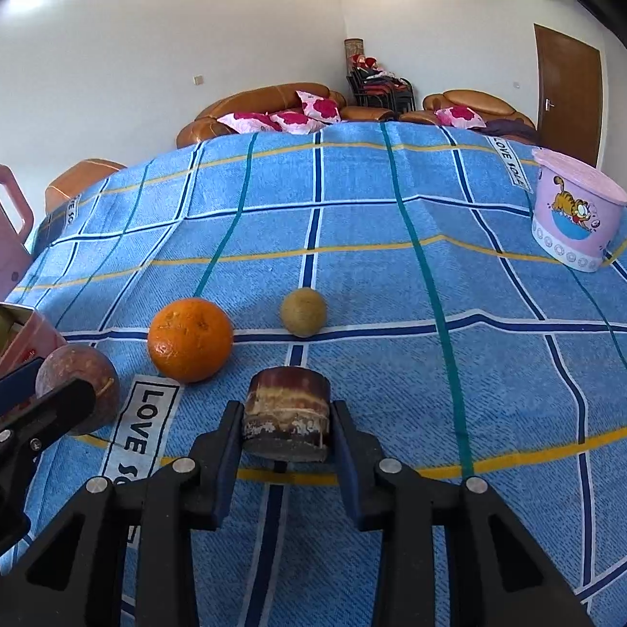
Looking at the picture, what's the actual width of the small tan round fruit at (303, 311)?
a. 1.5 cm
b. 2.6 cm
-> b.
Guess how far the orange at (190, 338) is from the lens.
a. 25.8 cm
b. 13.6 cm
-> b.
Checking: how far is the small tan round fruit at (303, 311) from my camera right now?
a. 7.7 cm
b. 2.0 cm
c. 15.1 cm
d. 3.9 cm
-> c.
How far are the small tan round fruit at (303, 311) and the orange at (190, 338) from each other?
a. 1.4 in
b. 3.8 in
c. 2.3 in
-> c.
